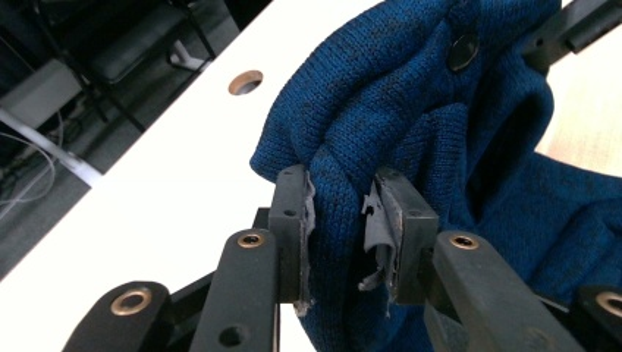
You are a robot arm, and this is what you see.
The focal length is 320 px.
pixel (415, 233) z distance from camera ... 2.9 in
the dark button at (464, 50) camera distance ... 4.1 in
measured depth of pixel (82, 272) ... 11.9 in
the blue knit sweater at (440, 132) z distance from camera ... 4.1 in
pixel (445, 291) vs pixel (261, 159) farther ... pixel (261, 159)
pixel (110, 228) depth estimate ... 12.8 in
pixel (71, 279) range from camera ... 11.8 in
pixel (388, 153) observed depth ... 3.8 in
